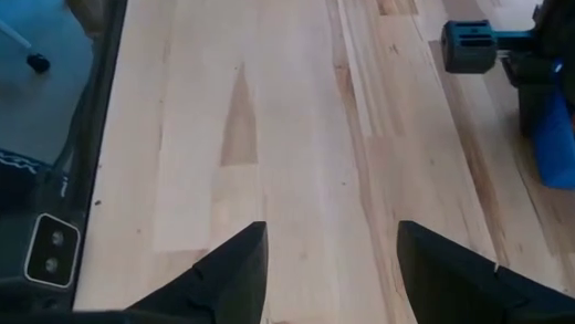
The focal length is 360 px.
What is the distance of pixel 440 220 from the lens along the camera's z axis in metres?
0.281

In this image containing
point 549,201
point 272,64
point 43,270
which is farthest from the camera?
point 272,64

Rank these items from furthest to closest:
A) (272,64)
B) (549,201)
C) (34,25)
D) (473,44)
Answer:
1. (34,25)
2. (272,64)
3. (549,201)
4. (473,44)

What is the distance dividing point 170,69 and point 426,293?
13.12 inches

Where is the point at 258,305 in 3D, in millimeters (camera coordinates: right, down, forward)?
(-7, 36, 88)

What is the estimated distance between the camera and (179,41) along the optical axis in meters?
0.374

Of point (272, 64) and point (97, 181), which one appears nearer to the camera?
point (97, 181)

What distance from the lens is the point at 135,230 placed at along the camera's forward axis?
11.08 inches

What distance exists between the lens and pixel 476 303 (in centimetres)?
6.4

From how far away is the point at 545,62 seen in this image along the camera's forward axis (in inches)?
9.99

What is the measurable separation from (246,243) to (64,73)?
1.614 m

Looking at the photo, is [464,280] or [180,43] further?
[180,43]

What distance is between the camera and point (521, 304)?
0.056m

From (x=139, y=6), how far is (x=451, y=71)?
1.078 ft

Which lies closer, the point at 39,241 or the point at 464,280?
the point at 464,280

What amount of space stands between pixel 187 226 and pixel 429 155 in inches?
8.37

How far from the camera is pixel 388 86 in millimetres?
344

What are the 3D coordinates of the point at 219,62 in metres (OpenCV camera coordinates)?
(-0.067, -0.098, 0.360)

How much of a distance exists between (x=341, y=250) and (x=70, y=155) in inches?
9.16

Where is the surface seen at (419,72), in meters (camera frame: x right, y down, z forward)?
(0.132, -0.089, 0.353)

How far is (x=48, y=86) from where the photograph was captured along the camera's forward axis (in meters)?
1.385

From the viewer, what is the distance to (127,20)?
0.388 metres

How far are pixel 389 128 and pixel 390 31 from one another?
124 millimetres
